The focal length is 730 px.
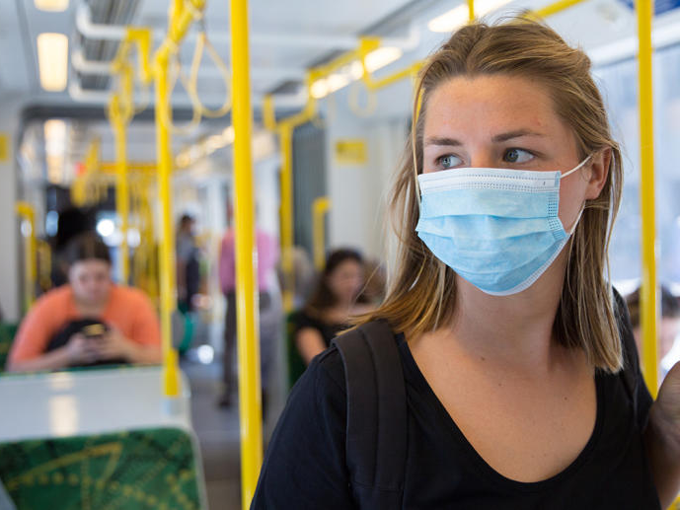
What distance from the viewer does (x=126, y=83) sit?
3.21 m

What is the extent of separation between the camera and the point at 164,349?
2903mm

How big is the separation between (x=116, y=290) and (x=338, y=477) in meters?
3.00

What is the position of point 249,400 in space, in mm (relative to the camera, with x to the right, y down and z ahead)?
(-151, 244, 1225)

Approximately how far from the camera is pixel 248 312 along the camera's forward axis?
3.95 ft

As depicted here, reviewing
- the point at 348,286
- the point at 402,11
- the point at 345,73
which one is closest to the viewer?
the point at 348,286

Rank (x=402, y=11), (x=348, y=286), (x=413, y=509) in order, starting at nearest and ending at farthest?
(x=413, y=509) → (x=348, y=286) → (x=402, y=11)

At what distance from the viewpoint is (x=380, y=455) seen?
34.0 inches

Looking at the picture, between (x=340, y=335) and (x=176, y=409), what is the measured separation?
1923mm

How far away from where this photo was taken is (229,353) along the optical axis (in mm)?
6096

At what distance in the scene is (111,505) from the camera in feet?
6.05

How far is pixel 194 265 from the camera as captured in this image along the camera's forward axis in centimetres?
966

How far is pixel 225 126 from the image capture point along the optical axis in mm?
8242

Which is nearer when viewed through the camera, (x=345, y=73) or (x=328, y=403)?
(x=328, y=403)

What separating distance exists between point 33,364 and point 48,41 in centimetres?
240

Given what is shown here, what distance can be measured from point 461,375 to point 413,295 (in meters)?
0.16

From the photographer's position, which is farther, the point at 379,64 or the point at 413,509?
the point at 379,64

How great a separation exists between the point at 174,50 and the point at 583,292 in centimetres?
137

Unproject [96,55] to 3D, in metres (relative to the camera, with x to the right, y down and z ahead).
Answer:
(-1.82, -1.49, 5.52)

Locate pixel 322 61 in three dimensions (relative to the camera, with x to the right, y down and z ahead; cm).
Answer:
(-15, -169, 638)

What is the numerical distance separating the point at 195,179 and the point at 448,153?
48.9 ft

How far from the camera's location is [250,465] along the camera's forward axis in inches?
48.7
